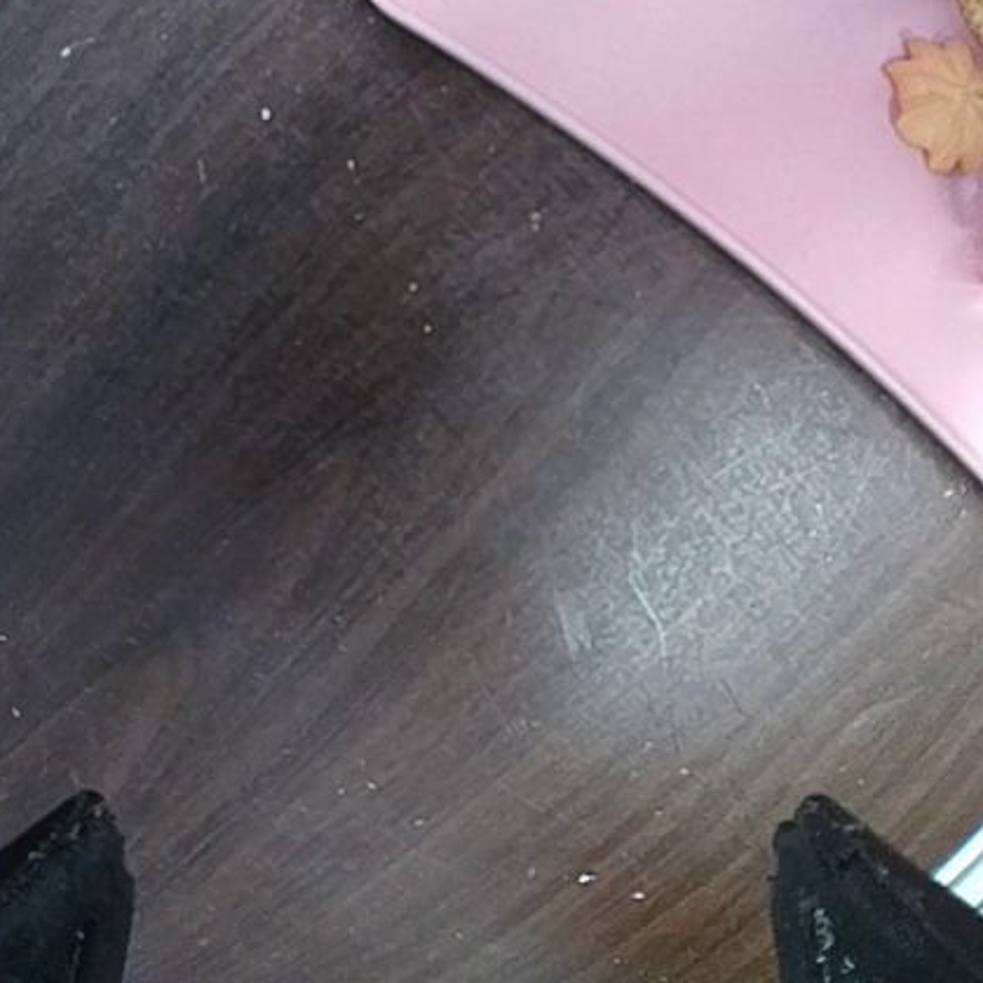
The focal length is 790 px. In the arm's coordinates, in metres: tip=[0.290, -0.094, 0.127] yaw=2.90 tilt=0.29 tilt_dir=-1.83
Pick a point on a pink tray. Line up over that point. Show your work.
Pink tray: at (700, 22)
Spot straight below the gripper: (449, 582)
Error right in the image ≈ 0.067 m
Error up in the image ≈ 0.155 m
Image right, in the arm's axes = (cos(yaw), sin(yaw)) = (cos(2.90), sin(2.90)) = (-0.971, 0.239)
Image up, in the arm's axes = (-sin(yaw), cos(yaw)) = (-0.239, -0.971)
Move = error right × image right + error up × image up = 0.067 × (-0.971, 0.239) + 0.155 × (-0.239, -0.971) = (-0.102, -0.134) m
Target = tip + move = (0.290, -0.094) + (-0.102, -0.134) = (0.188, -0.228) m
Length of the move = √((-0.102)² + (-0.134)²) = 0.168 m
Already lined up (within 0.02 m)? 0.168 ≥ 0.02, so no
